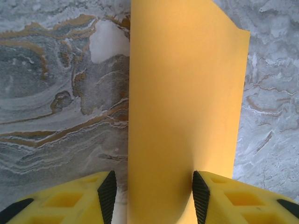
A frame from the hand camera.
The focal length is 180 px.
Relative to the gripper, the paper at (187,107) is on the right.
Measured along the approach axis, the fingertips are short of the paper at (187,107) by 16 millimetres.
